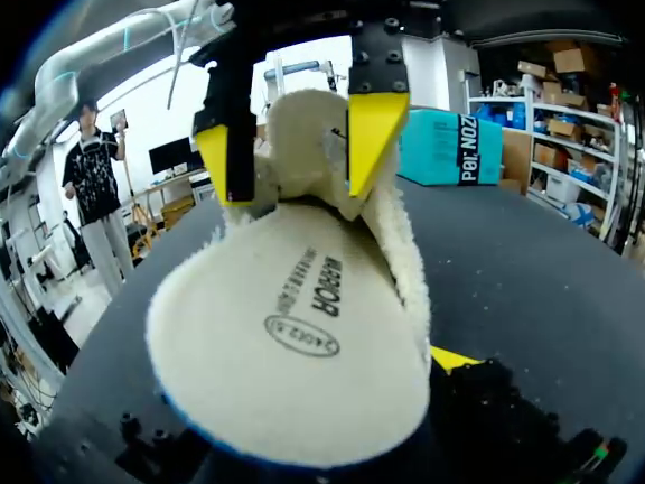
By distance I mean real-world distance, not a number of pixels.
How far off is the spot at pixel column 218, row 225 from the spot at pixel column 510, row 139?
~2352 mm.
For this image, determine the depth of the spot at pixel column 535, row 226.
~222 mm.
Tell me if the spot at pixel column 272, row 160 is nearer to the camera than 200 mm.
Yep.
Tell me the distance from the viewpoint to the spot at pixel column 218, row 225.
~335 mm.
I want to know how far the spot at pixel column 416, row 179 is from the camera.
~425 mm.
